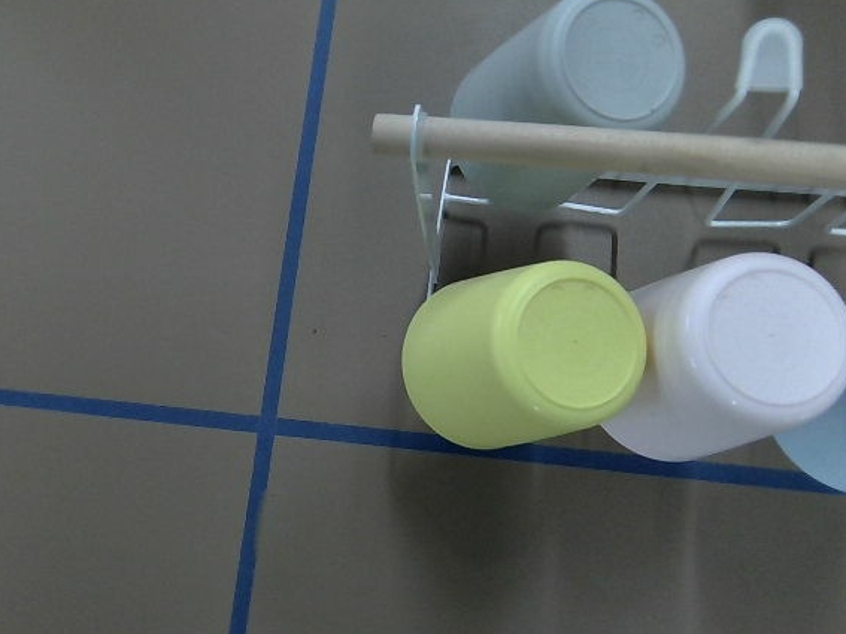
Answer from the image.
Question: Poking the light wooden dowel so it drifts away from the cup: left or right side, as the camera sees it?
Answer: Left

Question: Someone meant to say 'the left one' of the light wooden dowel and the cup, as the camera sees them, but said 'the right one' by mistake. Which did they intend, the light wooden dowel or the cup?
Answer: The cup

